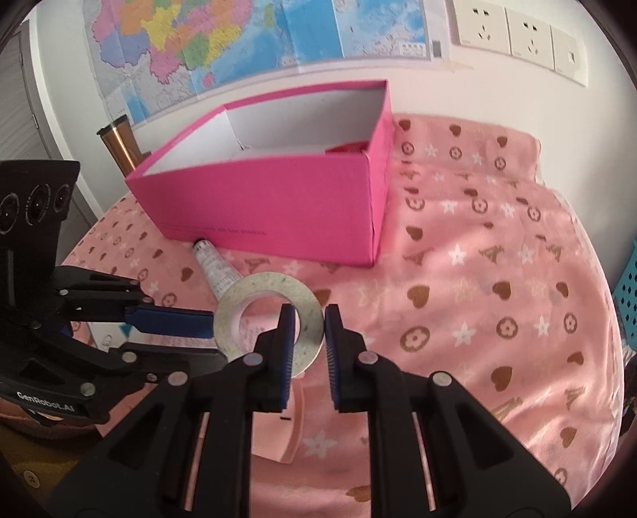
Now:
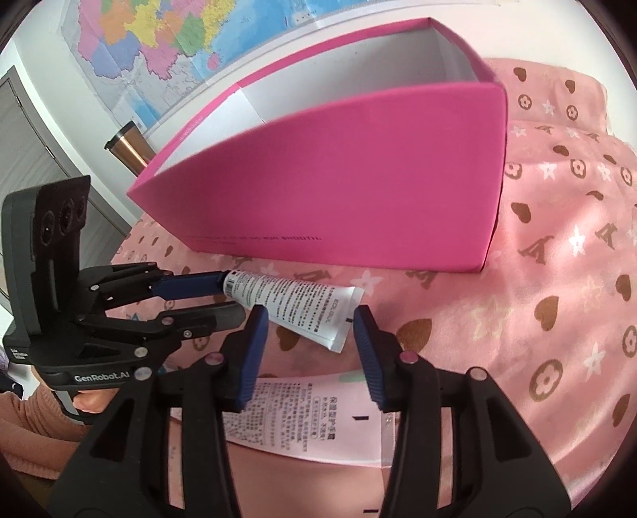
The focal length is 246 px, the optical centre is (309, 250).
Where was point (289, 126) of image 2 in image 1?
[258, 164]
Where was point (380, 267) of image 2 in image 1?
[304, 258]
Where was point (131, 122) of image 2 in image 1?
[125, 116]
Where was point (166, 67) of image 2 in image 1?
[166, 73]
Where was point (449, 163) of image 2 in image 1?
[339, 193]
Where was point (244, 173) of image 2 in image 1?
[226, 184]
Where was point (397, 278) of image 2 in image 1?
[314, 266]
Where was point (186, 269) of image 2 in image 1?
[159, 251]
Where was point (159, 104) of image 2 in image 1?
[151, 104]
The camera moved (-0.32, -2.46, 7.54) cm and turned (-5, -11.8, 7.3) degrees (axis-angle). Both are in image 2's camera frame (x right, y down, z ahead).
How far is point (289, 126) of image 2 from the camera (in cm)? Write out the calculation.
Match in image 1: (258, 164)
Lens distortion: too large to triangulate
Estimated depth ≈ 8.1 cm
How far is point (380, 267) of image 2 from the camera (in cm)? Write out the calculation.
Match in image 1: (304, 258)
Lens distortion: small
Without the rotation = (304, 258) rotated by (5, 11.8, -7.3) degrees = (355, 234)
Parallax in y = 234 - 267 = -33 px
Pixels from centre = 234 - 250 = -16 px
Depth = (focal length × move down - pixels from centre × move ahead) / parallax = (246 × (-2.46) - (-16) × 7.54) / (-33) = (-605.16 - (-120.64)) / (-33) = -484.52 / (-33) = 14.7 cm
